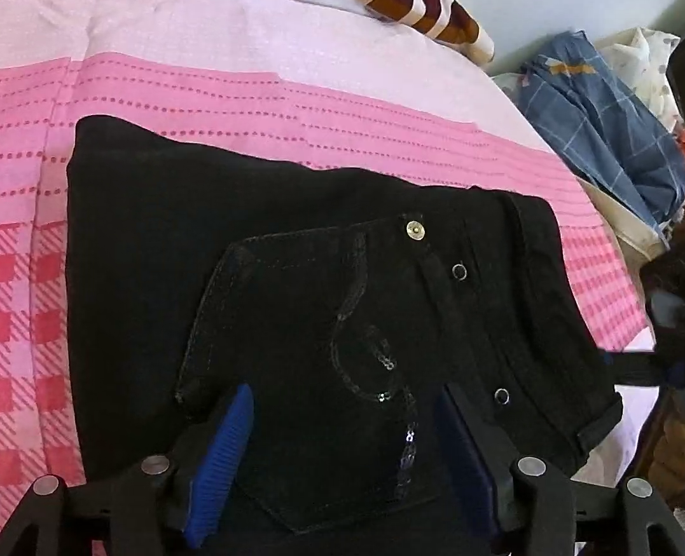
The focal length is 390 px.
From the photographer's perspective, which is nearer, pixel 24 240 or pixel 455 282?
pixel 24 240

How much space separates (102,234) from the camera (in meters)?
0.12

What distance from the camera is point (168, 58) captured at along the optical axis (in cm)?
22.1

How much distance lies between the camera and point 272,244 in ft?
0.50

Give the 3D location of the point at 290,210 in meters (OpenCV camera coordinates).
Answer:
(-0.022, -0.029, 0.163)

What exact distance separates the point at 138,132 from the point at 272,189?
0.07 m

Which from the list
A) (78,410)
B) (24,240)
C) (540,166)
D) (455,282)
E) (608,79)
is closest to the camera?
(78,410)

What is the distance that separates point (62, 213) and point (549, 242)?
262mm

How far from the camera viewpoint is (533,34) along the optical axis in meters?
0.71

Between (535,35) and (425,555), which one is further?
(535,35)

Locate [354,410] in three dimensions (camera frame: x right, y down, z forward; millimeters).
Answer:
(5, 49, 139)

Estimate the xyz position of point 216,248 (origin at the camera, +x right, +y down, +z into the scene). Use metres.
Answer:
(-0.047, -0.011, 0.142)

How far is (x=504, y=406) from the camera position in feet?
0.56

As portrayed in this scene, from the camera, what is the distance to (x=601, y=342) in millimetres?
333

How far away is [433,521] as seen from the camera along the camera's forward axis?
131 mm

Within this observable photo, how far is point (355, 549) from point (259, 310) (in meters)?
0.10

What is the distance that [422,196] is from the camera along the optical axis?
19.4cm

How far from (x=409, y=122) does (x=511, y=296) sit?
0.20 meters

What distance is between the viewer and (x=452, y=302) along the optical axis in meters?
0.18

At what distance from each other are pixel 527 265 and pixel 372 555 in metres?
0.17

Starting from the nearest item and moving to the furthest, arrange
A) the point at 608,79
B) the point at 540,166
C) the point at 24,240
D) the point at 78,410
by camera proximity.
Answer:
the point at 78,410
the point at 24,240
the point at 540,166
the point at 608,79

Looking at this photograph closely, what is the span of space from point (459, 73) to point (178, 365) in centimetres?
53.5

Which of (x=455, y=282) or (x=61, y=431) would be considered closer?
(x=61, y=431)
